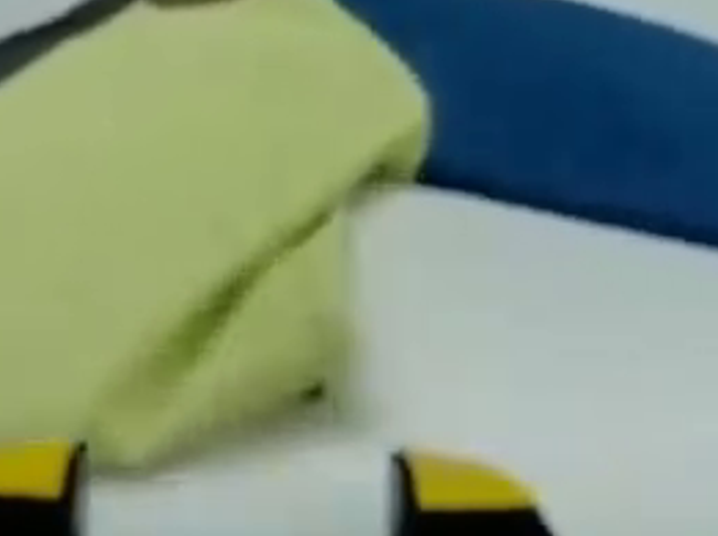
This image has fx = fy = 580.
**At what distance from the camera does the blue sleeve at pixel (697, 144) appear (inches)? Roughly is fine. Say it as you would aloud.**
eight inches

**Pixel (609, 262) nearer to the lens than pixel (328, 105)? Return a boolean.**
true

**Say how far pixel (171, 34) is from the blue sleeve at pixel (697, 144). Measure in inches. Roughly is fine. Say it as you would aloud.**
eleven inches

**Report the depth value at pixel (171, 34). Measure in inches. Roughly is fine. Say it as you would aloud.**
twelve inches

**Would pixel (554, 42) be farther from the viewpoint than pixel (551, 471)? Return a boolean.**
true

**Depth of pixel (397, 405) from the viewer (inches)? Roughly is fine. Say it as you would aloud.**
six inches

**dist pixel (328, 105) to pixel (609, 262) (inches)? Roughly is fine. Say it as you would aloud.**
five inches

